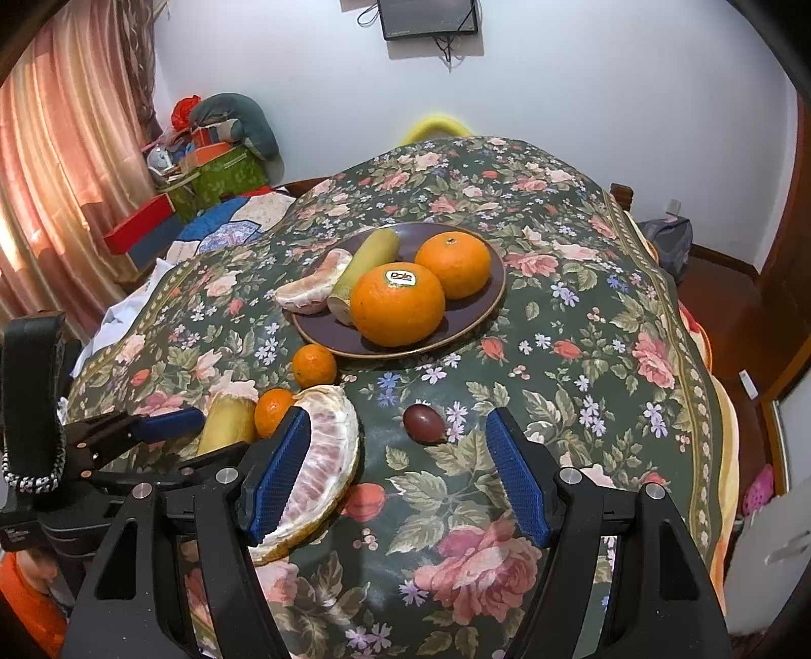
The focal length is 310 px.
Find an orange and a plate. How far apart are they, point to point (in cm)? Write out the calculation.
Orange: at (398, 300), depth ≈ 19.6 cm
Plate: at (463, 314), depth ≈ 23.4 cm
Offset in the image plane ≈ 4.9 cm
Depth offset = 23.4 - 19.6 = 3.8 cm
Total distance = √(offset in the image plane² + depth offset²) = √(4.9² + 3.8²) = 6.2 cm
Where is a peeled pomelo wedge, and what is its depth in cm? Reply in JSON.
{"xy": [330, 461], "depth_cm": 15.7}
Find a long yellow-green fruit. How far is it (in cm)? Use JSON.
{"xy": [381, 248], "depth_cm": 28.5}
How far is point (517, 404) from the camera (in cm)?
18.6
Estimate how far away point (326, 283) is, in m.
0.273
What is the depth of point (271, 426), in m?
0.176
